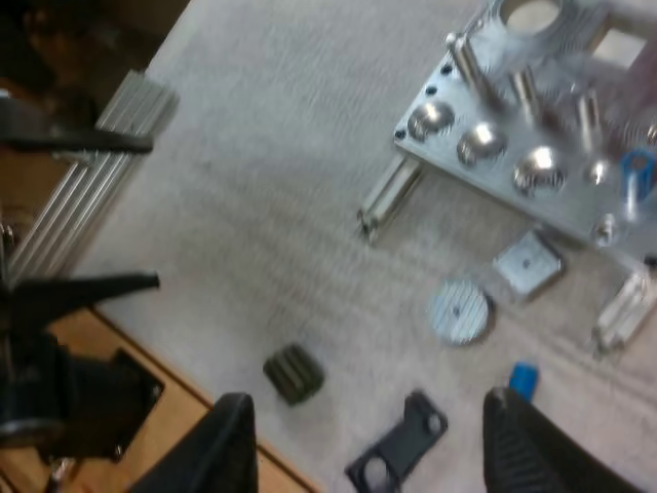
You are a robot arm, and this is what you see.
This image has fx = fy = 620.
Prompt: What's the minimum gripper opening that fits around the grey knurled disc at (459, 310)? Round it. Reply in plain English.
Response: The width across the grey knurled disc at (459, 310) works out to 2 in.

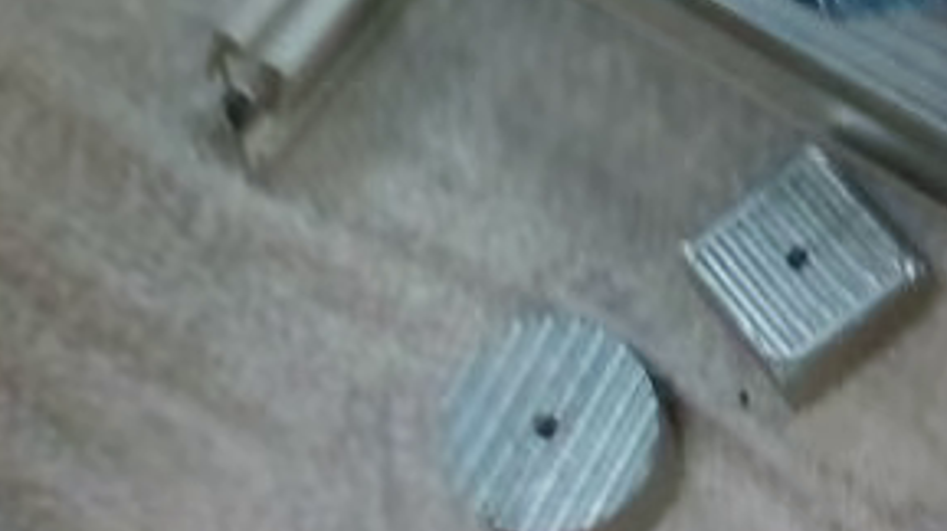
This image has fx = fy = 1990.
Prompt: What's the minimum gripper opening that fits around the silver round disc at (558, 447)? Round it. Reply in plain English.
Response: The width across the silver round disc at (558, 447) works out to 2 in.

